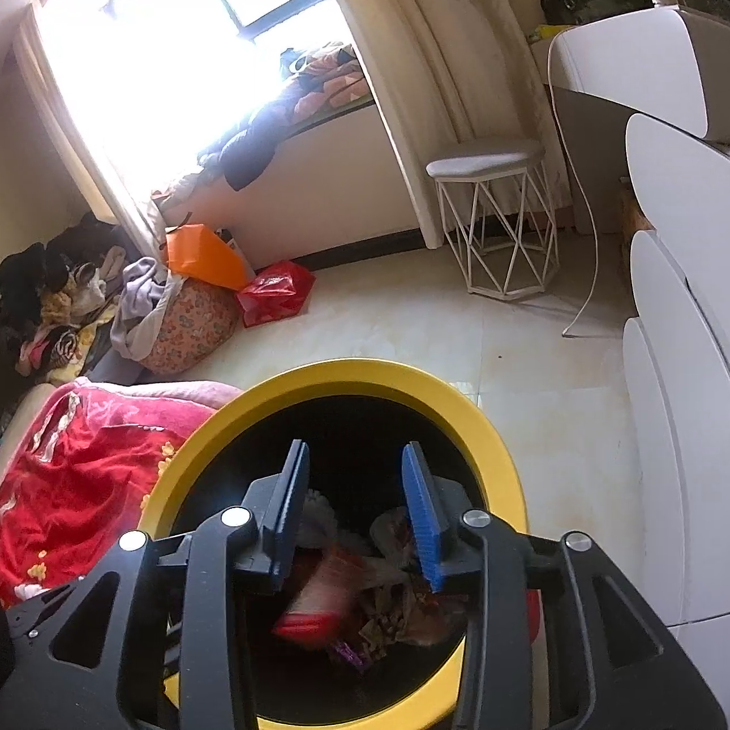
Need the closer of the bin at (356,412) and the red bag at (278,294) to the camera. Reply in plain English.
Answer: The bin, I think.
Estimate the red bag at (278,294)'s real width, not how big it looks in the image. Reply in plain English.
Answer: Roughly 0.37 metres.
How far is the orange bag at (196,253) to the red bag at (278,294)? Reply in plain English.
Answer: Approximately 0.43 metres.
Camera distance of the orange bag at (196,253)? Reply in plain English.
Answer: 1.37 metres.
